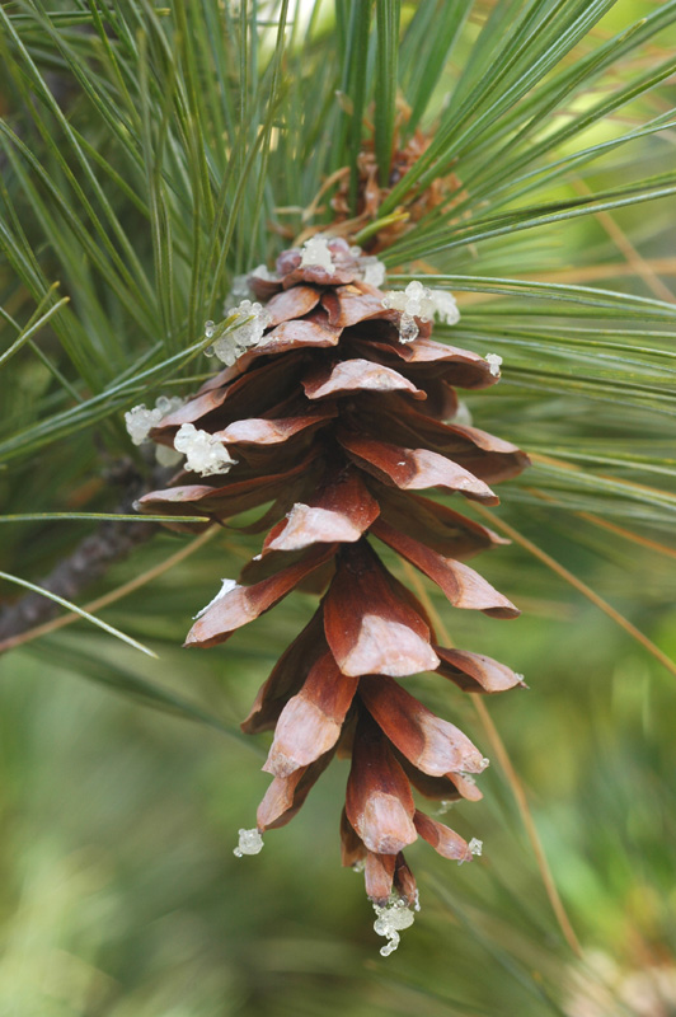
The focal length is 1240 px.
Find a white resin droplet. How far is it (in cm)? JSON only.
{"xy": [242, 331], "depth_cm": 20.8}
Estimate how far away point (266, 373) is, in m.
0.21
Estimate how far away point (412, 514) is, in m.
0.22
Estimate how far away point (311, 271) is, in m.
0.21
